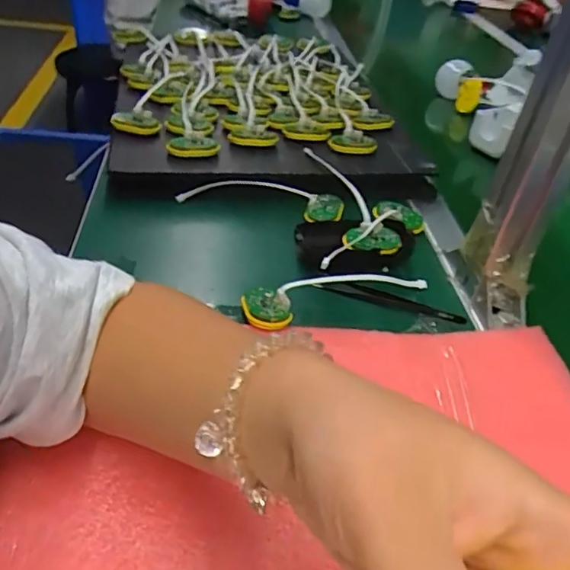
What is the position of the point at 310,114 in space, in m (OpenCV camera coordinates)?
(0.033, -0.218, 0.680)

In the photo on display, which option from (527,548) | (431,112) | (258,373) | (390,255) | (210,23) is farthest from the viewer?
(210,23)

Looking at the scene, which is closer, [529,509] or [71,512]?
[529,509]

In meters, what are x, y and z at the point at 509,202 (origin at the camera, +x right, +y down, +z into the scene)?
(0.175, -0.065, 0.415)

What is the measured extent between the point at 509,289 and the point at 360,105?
358 mm

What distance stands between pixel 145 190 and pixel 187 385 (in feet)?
1.113

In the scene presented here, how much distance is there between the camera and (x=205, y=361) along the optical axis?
274 millimetres

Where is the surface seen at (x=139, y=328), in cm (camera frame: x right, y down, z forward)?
(-8.0, 2.4, 29.1)

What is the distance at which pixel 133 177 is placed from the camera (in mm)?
562

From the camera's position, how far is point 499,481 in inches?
5.30

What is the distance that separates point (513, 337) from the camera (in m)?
0.429

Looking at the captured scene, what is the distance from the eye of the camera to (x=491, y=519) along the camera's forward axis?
0.130 metres

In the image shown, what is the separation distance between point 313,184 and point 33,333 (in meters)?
0.374

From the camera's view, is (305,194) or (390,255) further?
(305,194)

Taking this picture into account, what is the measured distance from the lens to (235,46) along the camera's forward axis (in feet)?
2.895

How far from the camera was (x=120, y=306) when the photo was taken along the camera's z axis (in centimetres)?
29.5

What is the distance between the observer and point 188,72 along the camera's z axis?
72.7 cm

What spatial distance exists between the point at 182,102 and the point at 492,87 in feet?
1.554

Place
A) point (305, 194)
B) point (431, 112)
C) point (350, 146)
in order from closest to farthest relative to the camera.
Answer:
point (305, 194) < point (350, 146) < point (431, 112)

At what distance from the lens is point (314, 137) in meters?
0.623

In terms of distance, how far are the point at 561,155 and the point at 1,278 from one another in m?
0.365

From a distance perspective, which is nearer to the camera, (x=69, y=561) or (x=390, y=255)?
(x=69, y=561)

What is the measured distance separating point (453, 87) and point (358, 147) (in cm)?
36.8
